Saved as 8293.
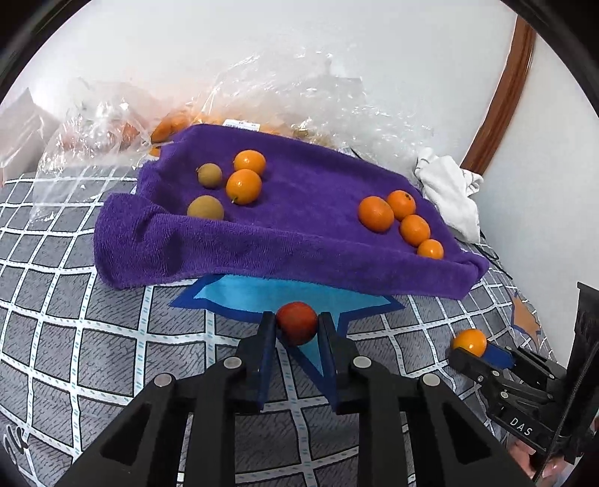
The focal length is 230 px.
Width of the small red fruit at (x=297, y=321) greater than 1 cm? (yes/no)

yes

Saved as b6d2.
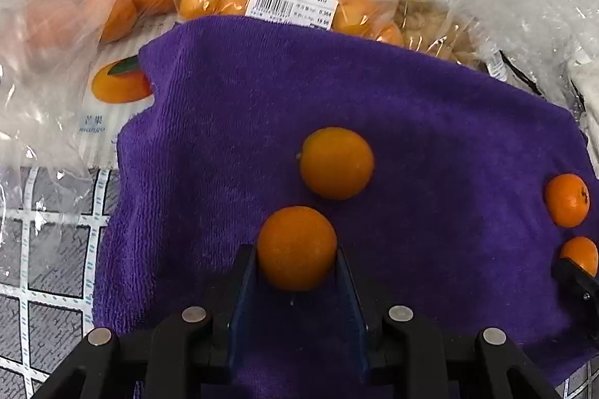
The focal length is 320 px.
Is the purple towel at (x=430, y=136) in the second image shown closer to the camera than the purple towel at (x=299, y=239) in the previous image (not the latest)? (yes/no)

no

